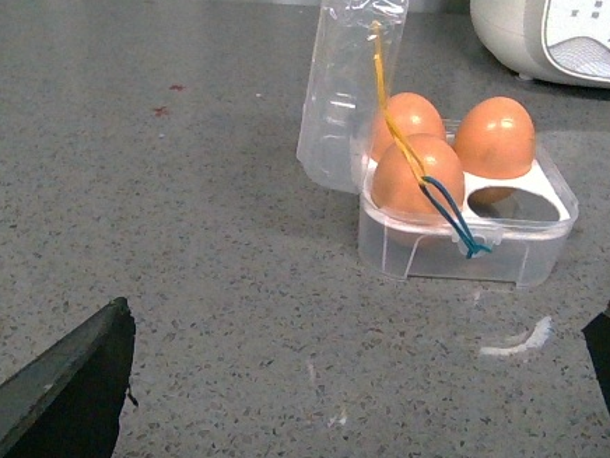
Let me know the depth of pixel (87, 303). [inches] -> About 9.5 inches.
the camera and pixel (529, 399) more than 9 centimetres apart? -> Yes
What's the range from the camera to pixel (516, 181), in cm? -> Estimated at 28.4 centimetres.
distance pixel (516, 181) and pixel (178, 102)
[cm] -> Close to 25.5 centimetres.
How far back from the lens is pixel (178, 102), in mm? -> Roughly 419 millimetres from the viewpoint.
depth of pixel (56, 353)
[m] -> That's 0.083 metres.
